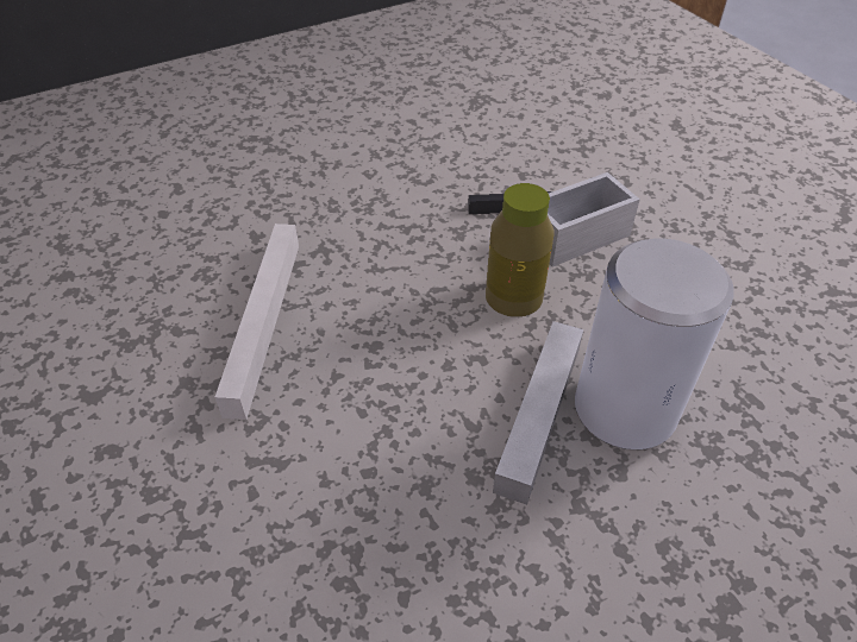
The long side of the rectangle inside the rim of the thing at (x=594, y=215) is 6.8 centimetres.
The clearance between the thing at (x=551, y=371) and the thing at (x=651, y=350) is 0.7 centimetres.
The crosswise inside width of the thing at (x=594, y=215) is 3.1 centimetres.
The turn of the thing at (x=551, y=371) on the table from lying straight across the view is 68°.
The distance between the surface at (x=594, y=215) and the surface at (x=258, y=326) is 26.1 centimetres.
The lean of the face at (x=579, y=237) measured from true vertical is 0°.
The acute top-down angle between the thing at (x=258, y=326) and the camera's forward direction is 4°.
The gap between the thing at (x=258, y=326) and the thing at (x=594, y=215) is 18.1 centimetres.
